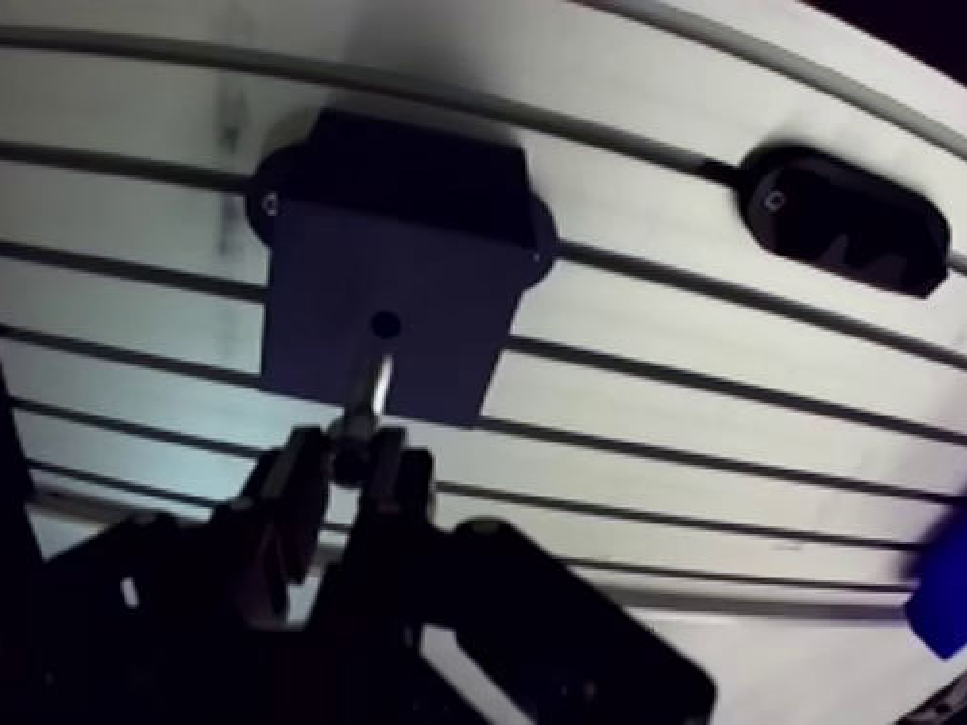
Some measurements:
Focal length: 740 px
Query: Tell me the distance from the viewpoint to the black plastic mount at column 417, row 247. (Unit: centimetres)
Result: 20.4 centimetres
